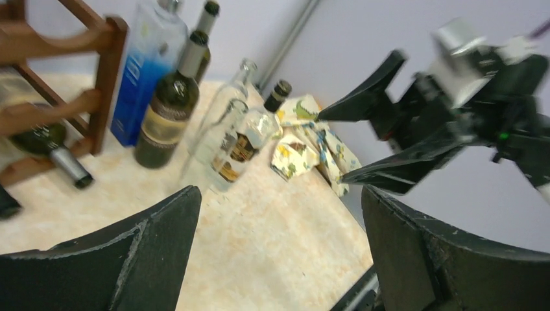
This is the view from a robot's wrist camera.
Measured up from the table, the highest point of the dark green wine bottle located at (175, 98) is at 28.5 cm.
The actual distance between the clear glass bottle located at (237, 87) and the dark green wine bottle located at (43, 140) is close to 32.4 cm.
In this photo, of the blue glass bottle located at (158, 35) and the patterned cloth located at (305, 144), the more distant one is the patterned cloth.
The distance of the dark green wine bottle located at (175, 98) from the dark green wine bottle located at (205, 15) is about 17.9 cm.
